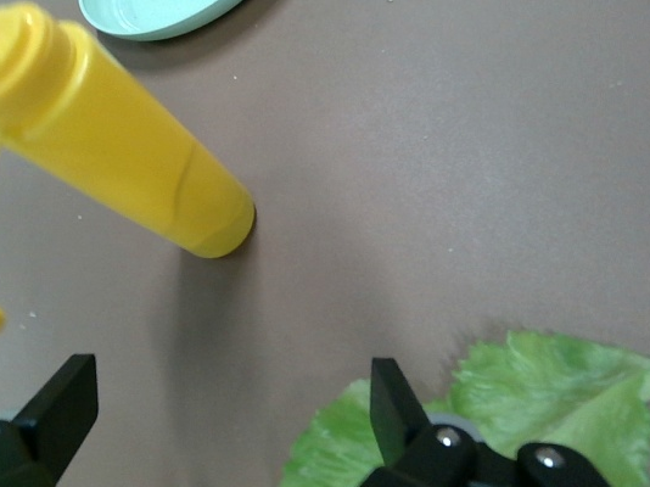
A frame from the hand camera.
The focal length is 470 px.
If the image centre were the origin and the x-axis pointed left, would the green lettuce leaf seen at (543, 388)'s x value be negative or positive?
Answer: negative
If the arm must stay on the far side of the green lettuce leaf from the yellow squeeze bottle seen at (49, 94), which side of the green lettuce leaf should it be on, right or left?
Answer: right
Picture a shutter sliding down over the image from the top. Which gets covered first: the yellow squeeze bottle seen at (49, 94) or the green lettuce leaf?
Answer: the yellow squeeze bottle
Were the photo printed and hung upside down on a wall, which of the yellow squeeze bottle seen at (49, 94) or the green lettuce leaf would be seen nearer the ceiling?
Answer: the green lettuce leaf
